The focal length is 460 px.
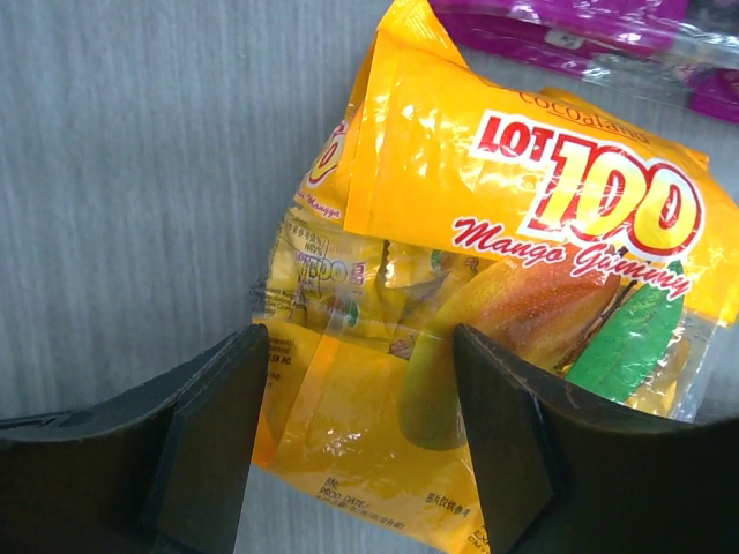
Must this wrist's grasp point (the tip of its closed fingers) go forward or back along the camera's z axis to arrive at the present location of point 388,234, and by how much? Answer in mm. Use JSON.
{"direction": "back", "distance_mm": 22}

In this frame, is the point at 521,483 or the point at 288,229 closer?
the point at 521,483

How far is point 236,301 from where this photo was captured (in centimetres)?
18.7

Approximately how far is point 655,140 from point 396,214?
3.38 inches

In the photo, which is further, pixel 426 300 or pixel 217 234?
pixel 217 234

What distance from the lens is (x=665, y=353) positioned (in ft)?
0.441

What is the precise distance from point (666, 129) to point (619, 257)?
0.340ft

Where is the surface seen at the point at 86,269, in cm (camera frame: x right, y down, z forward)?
(-11.2, -0.4, 17.7)

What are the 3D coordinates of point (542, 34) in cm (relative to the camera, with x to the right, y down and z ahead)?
(6.3, -9.1, 16.6)

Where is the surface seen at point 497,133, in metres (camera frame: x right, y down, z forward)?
(0.033, -0.039, 0.119)

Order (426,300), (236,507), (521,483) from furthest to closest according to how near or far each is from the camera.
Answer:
1. (426,300)
2. (236,507)
3. (521,483)

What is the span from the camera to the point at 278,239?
14.4cm

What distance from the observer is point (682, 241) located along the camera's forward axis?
4.96 inches

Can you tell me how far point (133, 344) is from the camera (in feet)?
0.609

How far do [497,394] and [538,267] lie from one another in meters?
0.044

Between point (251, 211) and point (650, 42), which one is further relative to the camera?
point (251, 211)

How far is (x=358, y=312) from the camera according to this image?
13.8 centimetres

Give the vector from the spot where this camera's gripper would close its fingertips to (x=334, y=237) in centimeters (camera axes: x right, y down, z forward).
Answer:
(-0.7, -3.1, -1.7)

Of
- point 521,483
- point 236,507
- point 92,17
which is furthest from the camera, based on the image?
point 92,17

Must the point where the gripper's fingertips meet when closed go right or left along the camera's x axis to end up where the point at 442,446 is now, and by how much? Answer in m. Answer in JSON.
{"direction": "right", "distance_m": 0.026}

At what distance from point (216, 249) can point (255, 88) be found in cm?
6.4

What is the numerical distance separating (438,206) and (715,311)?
0.294ft

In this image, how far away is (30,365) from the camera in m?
0.182

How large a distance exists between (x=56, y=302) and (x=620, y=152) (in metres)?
0.206

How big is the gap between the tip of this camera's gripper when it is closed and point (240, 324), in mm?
64

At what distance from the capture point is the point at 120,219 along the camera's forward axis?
17.5cm

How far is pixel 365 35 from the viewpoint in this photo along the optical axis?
17.1cm
